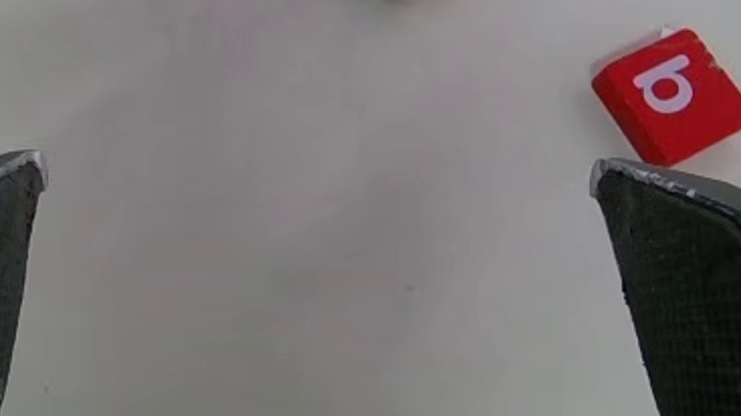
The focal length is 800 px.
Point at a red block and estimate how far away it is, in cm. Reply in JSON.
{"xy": [673, 99], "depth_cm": 19.8}
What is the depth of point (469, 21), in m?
0.211
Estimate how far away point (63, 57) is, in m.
0.195
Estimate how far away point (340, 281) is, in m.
0.175
